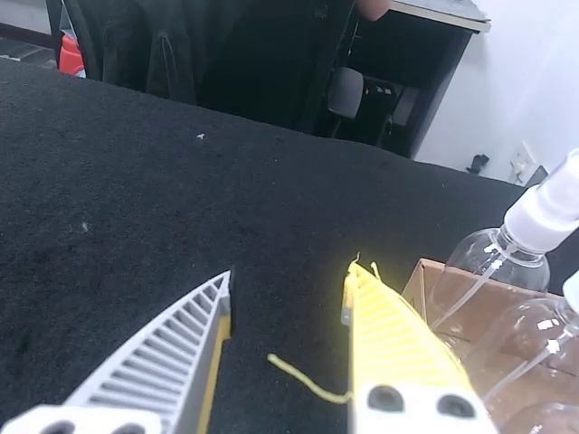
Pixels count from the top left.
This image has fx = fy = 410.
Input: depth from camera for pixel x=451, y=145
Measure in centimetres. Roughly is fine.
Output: 185 centimetres
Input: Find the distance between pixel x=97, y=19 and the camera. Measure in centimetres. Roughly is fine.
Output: 65 centimetres
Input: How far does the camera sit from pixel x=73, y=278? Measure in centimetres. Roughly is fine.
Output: 31 centimetres
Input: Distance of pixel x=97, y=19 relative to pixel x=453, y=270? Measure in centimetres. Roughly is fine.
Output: 67 centimetres
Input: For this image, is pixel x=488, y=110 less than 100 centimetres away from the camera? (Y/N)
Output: N
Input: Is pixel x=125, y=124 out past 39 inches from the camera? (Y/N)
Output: N
